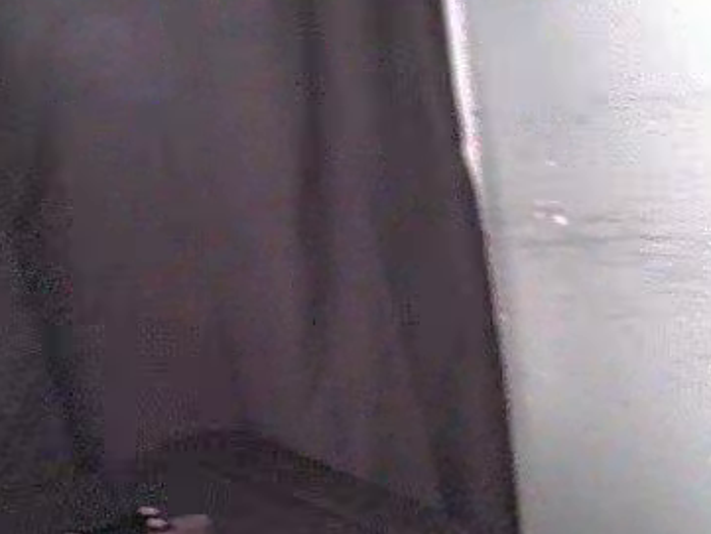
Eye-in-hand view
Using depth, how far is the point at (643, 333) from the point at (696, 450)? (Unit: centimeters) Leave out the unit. 12.5
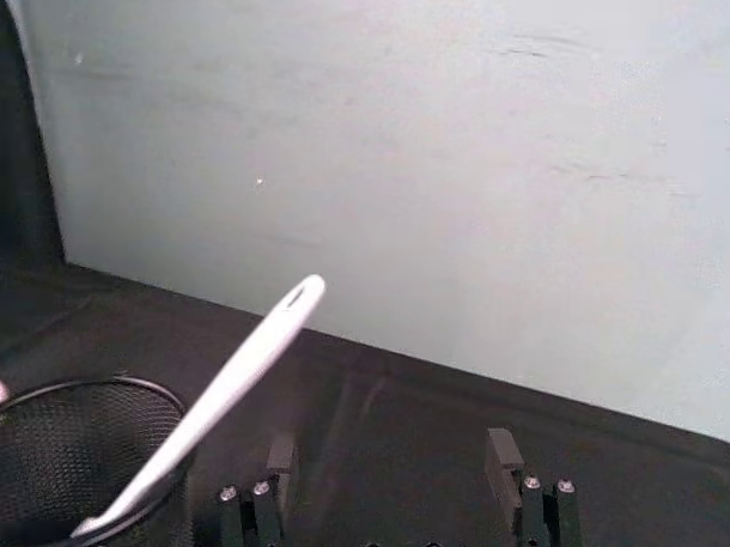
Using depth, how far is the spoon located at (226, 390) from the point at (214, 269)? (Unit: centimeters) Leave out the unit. 71.1
